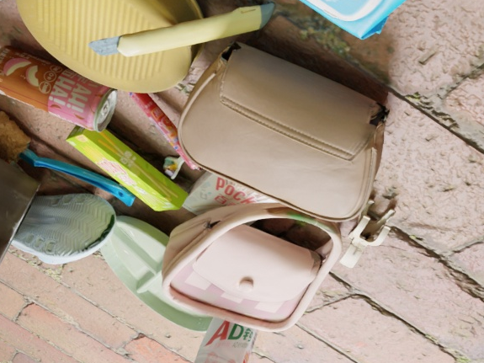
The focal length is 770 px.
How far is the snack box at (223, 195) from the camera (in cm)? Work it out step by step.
Edge pixels: (185, 209), (268, 196)
Real size across the line of sight ~ 10.3 cm
Size in the image = sqrt((268 - 185)**2 + (209 - 196)**2) = 84 px
Distance from the camera = focal length * real size / size in the image = 770 * 10.3 / 84 = 94.4 cm
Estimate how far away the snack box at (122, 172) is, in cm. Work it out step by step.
Edge pixels: (75, 126), (179, 208)
Real size across the line of sight ~ 16.8 cm
Size in the image = sqrt((179 - 75)**2 + (208 - 126)**2) = 132 px
Distance from the camera = focal length * real size / size in the image = 770 * 16.8 / 132 = 98.0 cm
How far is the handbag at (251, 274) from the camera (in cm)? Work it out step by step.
Edge pixels: (162, 256), (340, 255)
Real size across the line of sight ~ 21.9 cm
Size in the image = sqrt((340 - 162)**2 + (256 - 255)**2) = 178 px
Distance from the camera = focal length * real size / size in the image = 770 * 21.9 / 178 = 94.7 cm
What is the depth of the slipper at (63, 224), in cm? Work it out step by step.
Edge pixels: (17, 229), (112, 229)
Real size across the line of sight ~ 13.9 cm
Size in the image = 112 - 17 = 95 px
Distance from the camera = focal length * real size / size in the image = 770 * 13.9 / 95 = 112.7 cm
